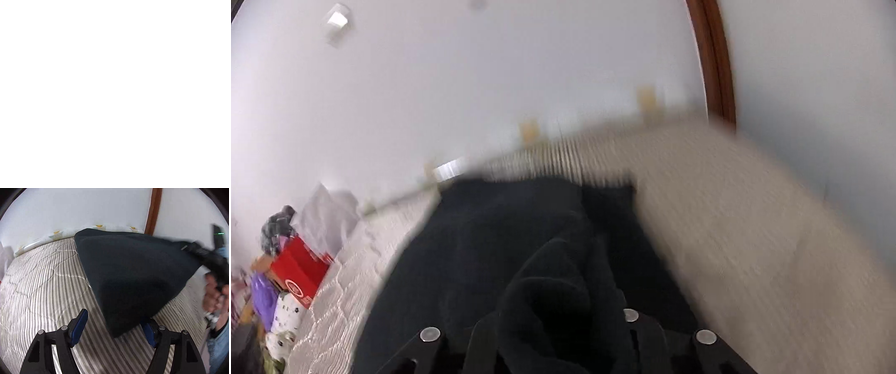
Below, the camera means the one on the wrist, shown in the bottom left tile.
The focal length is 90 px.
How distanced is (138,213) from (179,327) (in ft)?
2.400

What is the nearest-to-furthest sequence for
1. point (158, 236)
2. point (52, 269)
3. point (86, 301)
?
1. point (86, 301)
2. point (52, 269)
3. point (158, 236)

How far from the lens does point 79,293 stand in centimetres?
15.7

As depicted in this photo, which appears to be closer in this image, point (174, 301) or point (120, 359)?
point (120, 359)

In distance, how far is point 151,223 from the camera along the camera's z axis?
0.538 metres

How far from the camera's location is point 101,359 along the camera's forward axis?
8.6 centimetres

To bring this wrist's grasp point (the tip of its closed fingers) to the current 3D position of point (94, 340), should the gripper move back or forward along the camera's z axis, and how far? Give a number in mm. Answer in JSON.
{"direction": "back", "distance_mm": 25}

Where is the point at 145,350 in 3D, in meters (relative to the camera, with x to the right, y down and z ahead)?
(0.049, 0.096, 0.098)

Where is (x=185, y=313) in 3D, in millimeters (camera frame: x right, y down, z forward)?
(169, 64, 146)

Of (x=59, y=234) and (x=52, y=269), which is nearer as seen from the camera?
(x=52, y=269)

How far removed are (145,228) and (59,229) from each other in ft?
2.154

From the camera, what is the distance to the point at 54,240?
13.94 inches

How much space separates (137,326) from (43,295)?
0.619ft

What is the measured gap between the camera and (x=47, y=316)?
0.114 m

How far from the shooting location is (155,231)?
1.852 ft

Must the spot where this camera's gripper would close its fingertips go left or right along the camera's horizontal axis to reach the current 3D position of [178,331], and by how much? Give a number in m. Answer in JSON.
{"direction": "right", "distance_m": 0.128}

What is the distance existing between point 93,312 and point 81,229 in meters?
0.469

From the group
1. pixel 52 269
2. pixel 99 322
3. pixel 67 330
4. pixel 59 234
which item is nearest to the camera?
pixel 67 330

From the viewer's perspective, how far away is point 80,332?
2.99 inches

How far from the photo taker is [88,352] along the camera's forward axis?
91 millimetres

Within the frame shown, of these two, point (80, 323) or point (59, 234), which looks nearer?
point (80, 323)

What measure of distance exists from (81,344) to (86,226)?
536 mm

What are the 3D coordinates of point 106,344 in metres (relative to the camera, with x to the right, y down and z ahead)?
(-0.009, 0.081, 0.103)

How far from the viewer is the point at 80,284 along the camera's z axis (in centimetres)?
17.2

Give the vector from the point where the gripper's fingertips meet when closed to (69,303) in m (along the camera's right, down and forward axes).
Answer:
(-0.077, -0.004, 0.008)

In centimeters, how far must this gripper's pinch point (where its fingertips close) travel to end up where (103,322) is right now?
2.5

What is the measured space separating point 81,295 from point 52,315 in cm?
6.6
